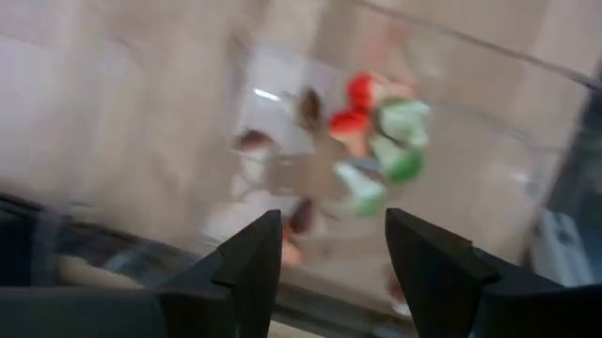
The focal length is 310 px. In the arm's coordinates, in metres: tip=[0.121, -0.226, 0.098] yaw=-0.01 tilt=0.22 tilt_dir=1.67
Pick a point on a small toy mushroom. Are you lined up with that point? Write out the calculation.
Small toy mushroom: at (350, 122)
Spot straight below the gripper: (322, 179)
Offset right in the image ≈ 0.018 m
Offset up in the image ≈ 0.038 m
Image right, in the arm's axes = (cos(yaw), sin(yaw)) = (cos(-0.01), sin(-0.01)) = (1.000, -0.010)
Image up, in the arm's axes = (-sin(yaw), cos(yaw)) = (0.010, 1.000)
Move = offset right * image right + offset up * image up = 0.018 * (1.000, -0.010) + 0.038 * (0.010, 1.000) = (0.018, 0.038) m
Target = tip + move = (0.121, -0.226) + (0.018, 0.038) = (0.139, -0.188) m
Distance to move = sqrt(0.018^2 + 0.038^2) = 0.042 m
Lined up (within 0.02 m)? 0.042 >= 0.02, so no
